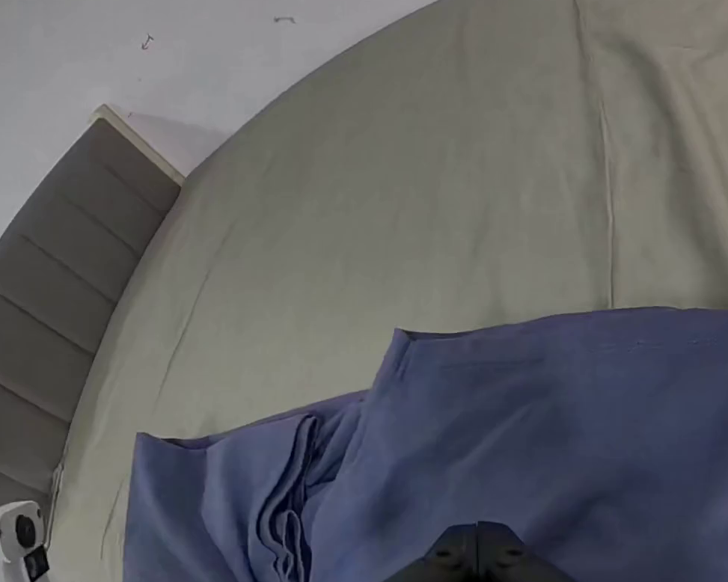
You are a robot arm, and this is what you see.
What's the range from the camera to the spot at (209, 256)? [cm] It's roughly 60.8 cm from the lens.
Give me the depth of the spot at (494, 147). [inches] 12.8 in.
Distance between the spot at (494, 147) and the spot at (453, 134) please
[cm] roughly 6.4 cm
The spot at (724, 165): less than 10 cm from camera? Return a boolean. false
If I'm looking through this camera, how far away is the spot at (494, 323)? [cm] Maybe 22.5 cm.
